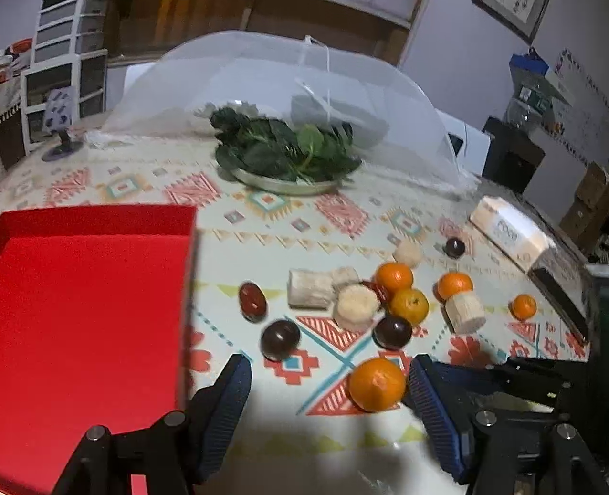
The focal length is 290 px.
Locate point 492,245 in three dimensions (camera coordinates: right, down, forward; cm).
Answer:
(31.1, -1.2, 41.7)

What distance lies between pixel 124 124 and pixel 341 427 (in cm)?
52.4

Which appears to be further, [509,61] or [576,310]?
[509,61]

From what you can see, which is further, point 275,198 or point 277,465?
point 275,198

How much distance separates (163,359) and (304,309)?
11.4cm

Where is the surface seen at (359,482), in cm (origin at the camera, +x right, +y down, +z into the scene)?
(2.9, 13.6, 12.8)

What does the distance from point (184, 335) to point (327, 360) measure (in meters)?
0.102

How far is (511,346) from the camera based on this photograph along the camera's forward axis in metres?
0.243

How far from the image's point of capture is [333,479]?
0.128m

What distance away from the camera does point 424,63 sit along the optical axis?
120.9 cm

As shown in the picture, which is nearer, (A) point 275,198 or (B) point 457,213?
(A) point 275,198

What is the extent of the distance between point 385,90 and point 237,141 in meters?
0.315

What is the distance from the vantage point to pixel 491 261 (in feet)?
1.220

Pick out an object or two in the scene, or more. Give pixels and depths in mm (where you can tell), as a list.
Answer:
- mesh food cover [286, 102]
- empty red tray [66, 321]
- tissue pack [510, 238]: 386 mm

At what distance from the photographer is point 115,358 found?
0.499ft

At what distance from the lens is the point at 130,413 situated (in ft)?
0.424

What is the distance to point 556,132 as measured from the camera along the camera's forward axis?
1439 millimetres

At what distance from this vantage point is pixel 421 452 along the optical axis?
5.80 inches
